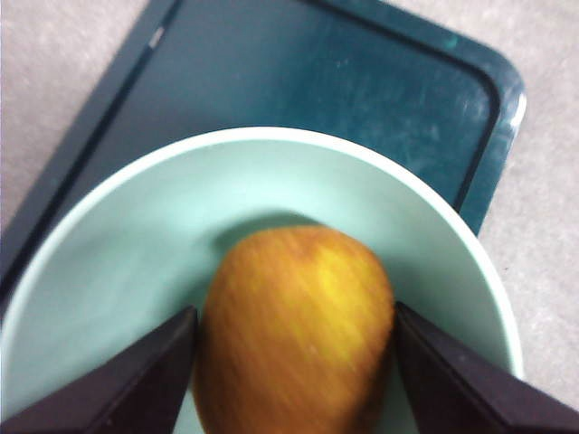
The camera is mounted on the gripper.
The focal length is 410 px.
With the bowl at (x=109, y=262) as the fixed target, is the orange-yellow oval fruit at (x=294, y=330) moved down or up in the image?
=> up
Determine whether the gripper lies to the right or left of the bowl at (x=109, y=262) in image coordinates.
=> right
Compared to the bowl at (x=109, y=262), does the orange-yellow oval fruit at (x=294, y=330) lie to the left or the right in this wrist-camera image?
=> right
